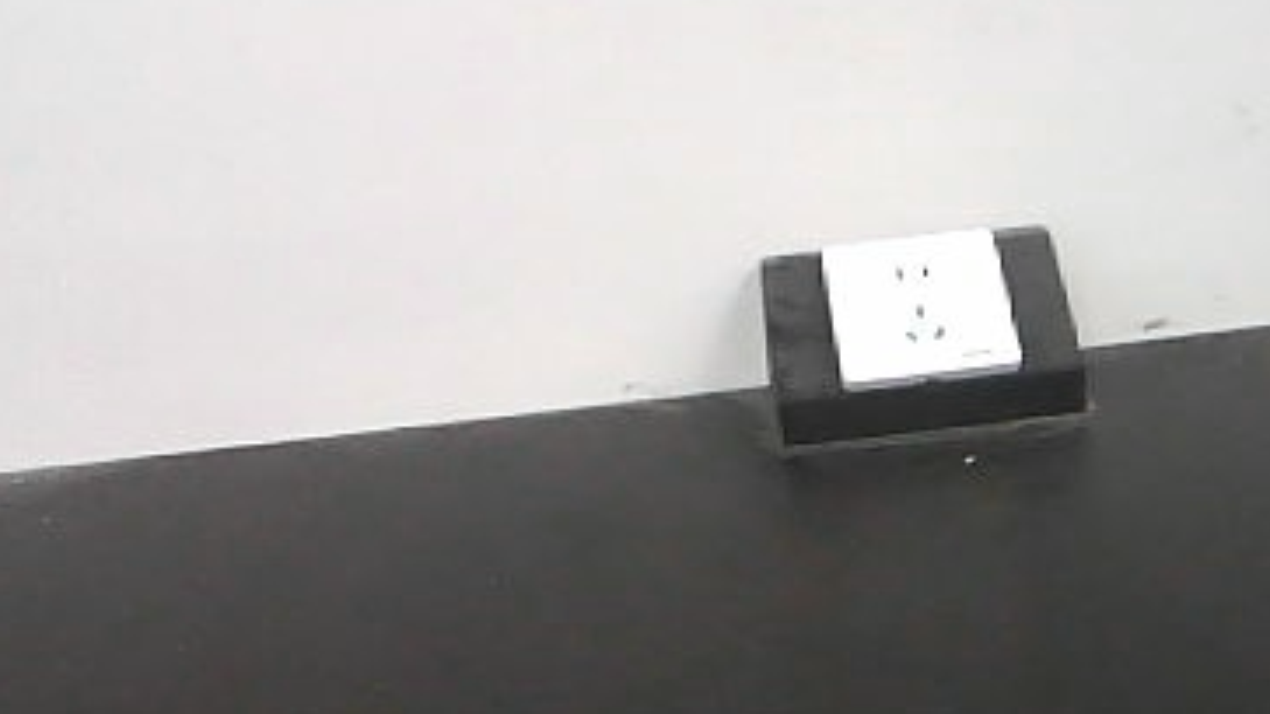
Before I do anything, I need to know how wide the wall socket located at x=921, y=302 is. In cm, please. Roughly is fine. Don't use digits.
nine centimetres
